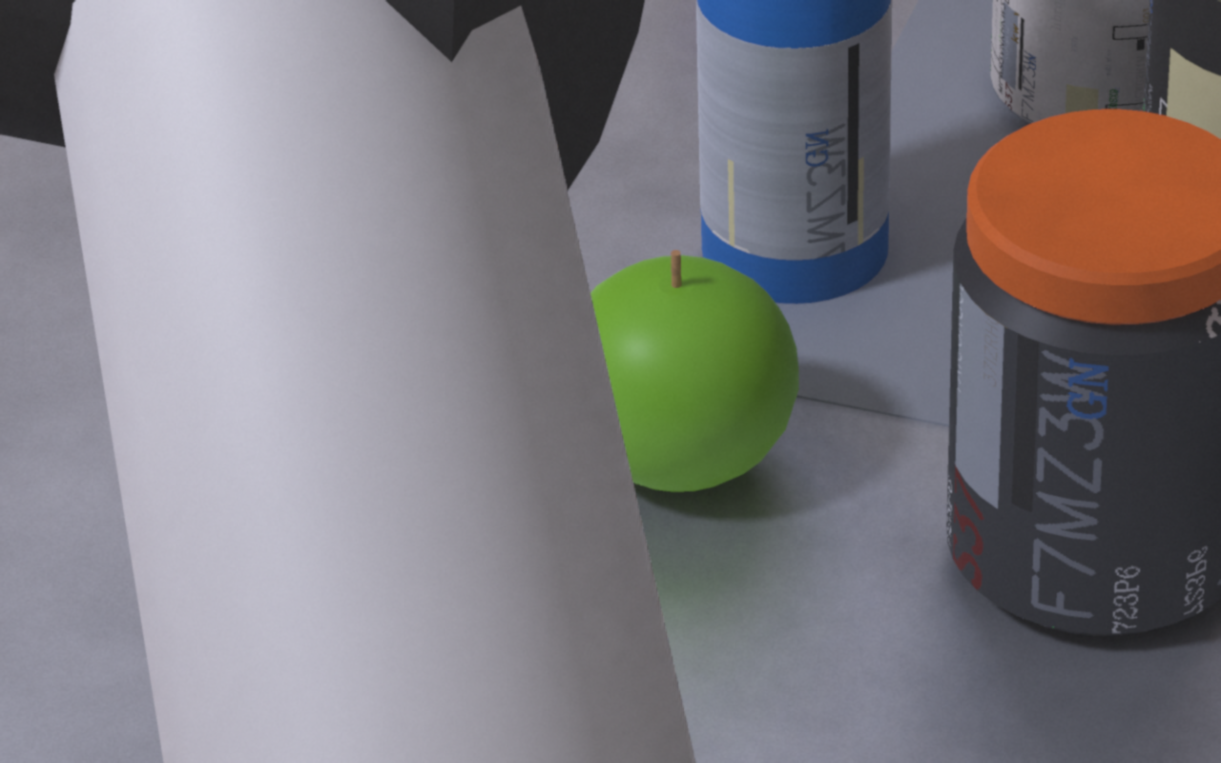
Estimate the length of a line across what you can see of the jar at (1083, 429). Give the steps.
Actual size ≈ 12.8 cm
Opposite edges: (1083, 111), (1083, 633)
Size in the image = 633 − 111 = 522 px
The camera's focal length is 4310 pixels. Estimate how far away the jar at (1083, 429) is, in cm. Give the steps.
Distance from the camera = focal length × actual size / size in the image = 4310 × 12.8 / 522 = 105.7 cm
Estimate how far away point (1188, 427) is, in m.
1.017
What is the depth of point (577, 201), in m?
1.212
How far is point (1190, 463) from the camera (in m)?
1.025
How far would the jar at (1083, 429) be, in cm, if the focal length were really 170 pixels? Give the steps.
Distance from the camera = focal length × actual size / size in the image = 170 × 12.8 / 522 = 4.2 cm
